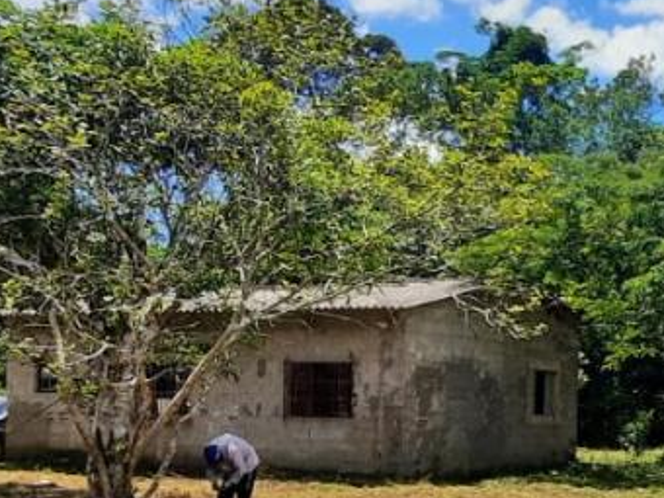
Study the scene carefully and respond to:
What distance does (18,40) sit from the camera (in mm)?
10168

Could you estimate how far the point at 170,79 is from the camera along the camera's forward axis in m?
9.41

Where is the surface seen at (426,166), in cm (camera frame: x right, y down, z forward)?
(95, -74, 1009)

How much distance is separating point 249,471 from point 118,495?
1.42m

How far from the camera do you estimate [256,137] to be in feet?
31.1

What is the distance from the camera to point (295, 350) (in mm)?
16700

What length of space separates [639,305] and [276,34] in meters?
7.86

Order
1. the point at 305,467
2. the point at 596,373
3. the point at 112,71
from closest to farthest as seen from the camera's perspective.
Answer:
the point at 112,71
the point at 305,467
the point at 596,373

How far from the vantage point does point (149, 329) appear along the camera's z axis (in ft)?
31.7

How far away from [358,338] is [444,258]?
5748 millimetres

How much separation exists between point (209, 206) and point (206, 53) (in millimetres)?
1306

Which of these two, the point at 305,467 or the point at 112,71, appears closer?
the point at 112,71

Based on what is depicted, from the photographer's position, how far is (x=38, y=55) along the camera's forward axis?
10.3 meters

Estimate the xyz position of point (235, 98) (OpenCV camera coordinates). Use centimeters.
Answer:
(-64, -117, 925)

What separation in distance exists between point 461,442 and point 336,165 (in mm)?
7566

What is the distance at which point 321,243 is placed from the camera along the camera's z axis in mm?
9989

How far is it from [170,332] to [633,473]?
28.7 feet

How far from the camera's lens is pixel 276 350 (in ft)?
55.4

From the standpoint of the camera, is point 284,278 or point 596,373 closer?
point 284,278

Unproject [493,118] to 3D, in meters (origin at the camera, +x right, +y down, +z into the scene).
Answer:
(1.65, -1.29, 10.70)

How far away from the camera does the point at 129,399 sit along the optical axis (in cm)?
1030

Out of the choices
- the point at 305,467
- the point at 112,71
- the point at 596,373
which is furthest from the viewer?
the point at 596,373

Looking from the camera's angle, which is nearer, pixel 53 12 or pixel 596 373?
pixel 53 12
